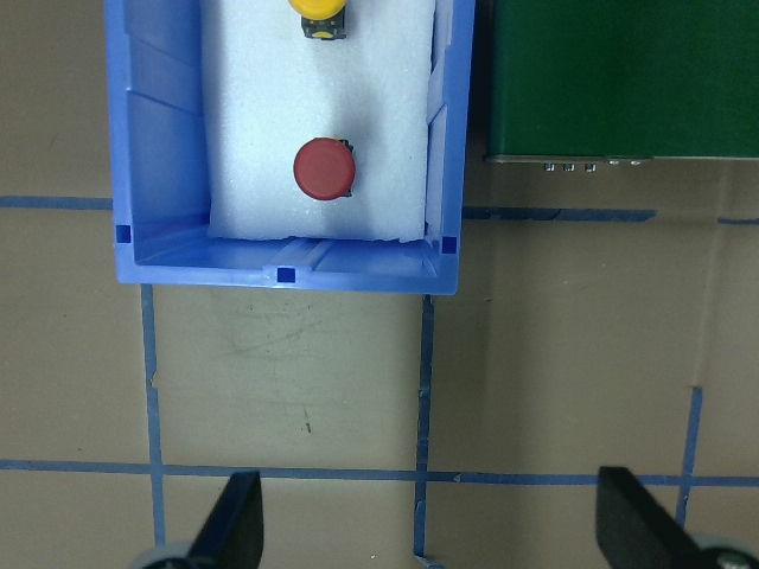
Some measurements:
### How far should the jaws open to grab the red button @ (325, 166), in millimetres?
approx. 37 millimetres

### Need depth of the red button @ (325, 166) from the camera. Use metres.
approx. 0.336 metres

